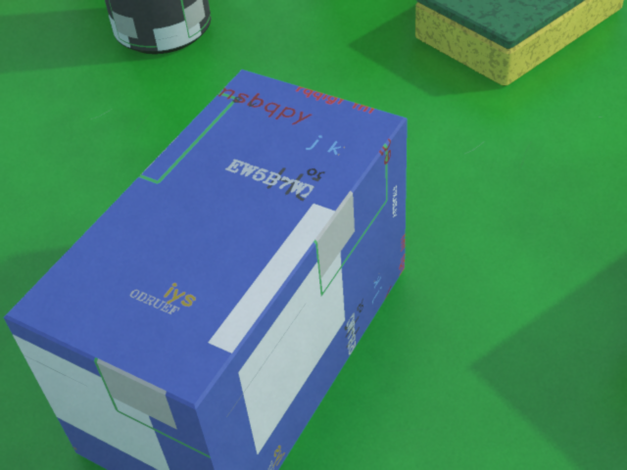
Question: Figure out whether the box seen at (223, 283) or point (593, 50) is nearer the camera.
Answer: The box seen at (223, 283), it seems.

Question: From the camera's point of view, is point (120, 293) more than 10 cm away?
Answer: yes

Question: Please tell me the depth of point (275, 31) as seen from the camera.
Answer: I'd say 46.8 cm.

